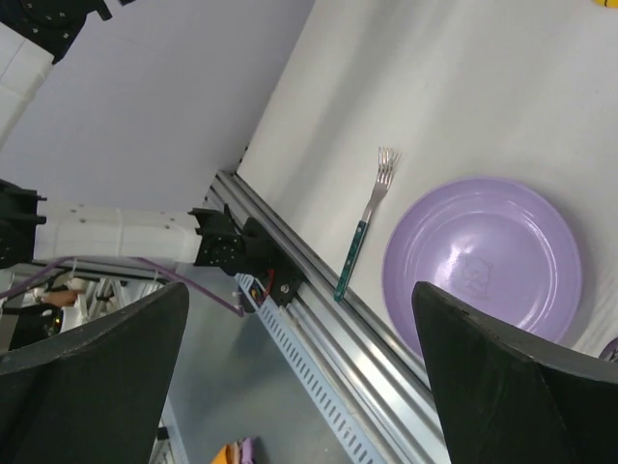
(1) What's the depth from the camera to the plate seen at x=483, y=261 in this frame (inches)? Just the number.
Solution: 15.2
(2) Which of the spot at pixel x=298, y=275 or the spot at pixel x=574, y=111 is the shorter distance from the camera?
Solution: spot at pixel x=574, y=111
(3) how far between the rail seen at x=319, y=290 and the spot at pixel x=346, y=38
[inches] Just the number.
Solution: 16.1
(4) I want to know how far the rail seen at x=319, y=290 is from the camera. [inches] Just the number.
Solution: 21.8
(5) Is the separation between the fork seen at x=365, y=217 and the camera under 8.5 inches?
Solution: No
